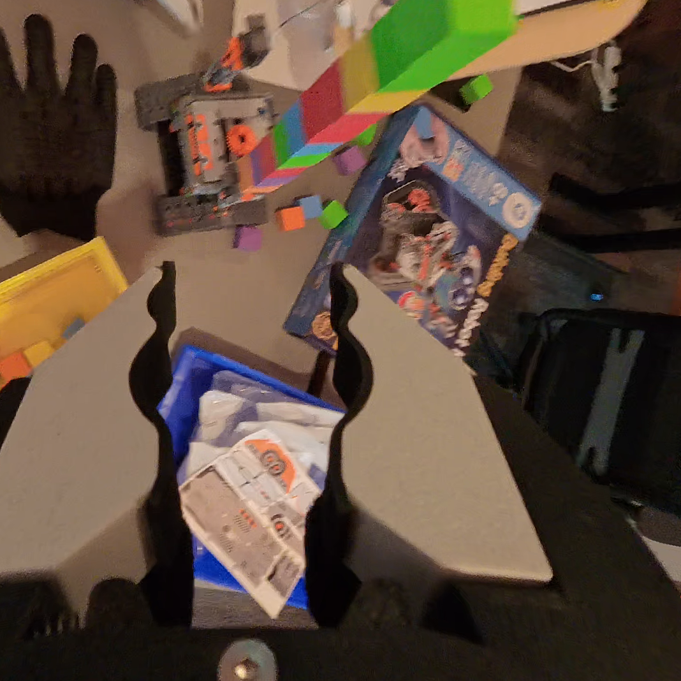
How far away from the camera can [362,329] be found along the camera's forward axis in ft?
0.352

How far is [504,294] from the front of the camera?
88.26 inches

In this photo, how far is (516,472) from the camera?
8.1 cm

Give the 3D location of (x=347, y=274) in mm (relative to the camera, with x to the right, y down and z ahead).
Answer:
(0, -16, 126)

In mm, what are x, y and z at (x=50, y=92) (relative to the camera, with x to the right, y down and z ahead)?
(-289, -246, 455)

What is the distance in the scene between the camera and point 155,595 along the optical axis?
34.5 centimetres

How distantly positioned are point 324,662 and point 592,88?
9.071 feet

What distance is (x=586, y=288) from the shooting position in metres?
2.462

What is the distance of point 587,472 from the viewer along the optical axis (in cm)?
153.6

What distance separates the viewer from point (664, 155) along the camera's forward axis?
2610 millimetres

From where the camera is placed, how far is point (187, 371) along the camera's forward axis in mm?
538

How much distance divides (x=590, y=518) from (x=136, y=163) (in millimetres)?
565

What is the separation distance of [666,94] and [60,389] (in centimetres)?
311.0

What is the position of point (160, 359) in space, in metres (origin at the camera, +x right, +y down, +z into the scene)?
(-0.037, 0.004, 0.098)

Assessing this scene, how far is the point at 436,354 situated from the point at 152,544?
61 millimetres

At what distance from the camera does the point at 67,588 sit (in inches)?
2.33
